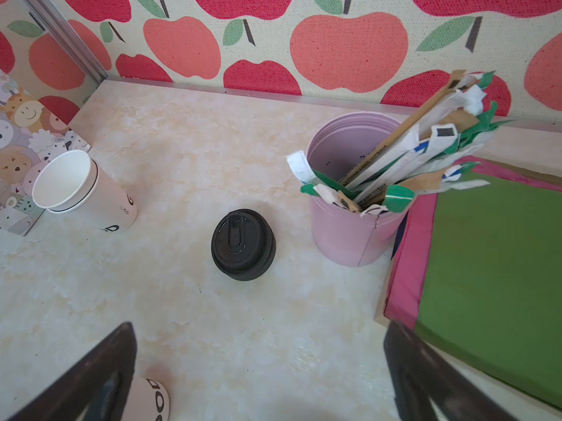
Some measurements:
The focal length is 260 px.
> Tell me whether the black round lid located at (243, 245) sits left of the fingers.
yes
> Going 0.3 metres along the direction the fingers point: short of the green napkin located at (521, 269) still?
no
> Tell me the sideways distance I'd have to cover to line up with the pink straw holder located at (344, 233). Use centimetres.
right: 8.5 centimetres
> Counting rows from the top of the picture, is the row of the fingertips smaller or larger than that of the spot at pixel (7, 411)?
smaller
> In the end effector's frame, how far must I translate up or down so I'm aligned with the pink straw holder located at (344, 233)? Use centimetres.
down: 6.1 centimetres
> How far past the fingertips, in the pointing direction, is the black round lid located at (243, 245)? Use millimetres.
216 millimetres
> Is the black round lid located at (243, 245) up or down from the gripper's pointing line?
down
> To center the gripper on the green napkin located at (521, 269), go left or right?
right
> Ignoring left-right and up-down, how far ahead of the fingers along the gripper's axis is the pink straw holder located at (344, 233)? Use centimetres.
14.9 centimetres
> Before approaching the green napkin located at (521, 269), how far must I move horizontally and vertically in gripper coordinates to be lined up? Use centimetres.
right: 27.1 centimetres, down: 9.7 centimetres
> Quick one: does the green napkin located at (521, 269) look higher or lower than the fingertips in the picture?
higher
